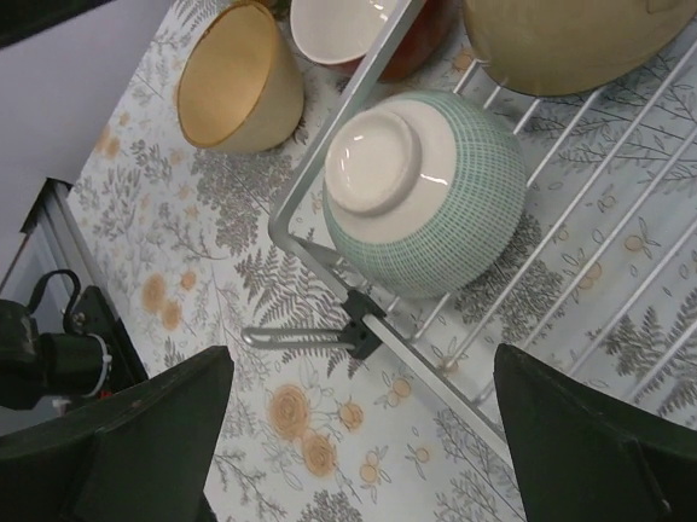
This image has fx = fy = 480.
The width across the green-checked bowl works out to 9.7 centimetres.
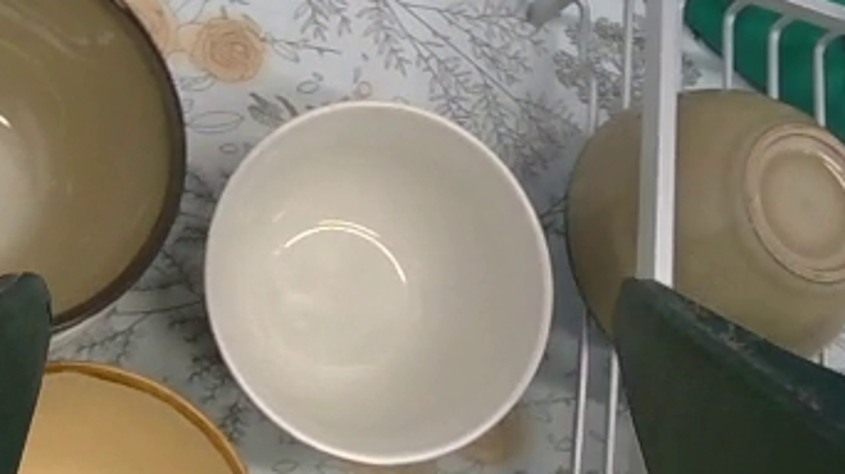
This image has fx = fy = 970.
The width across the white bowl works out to 11.5 centimetres.
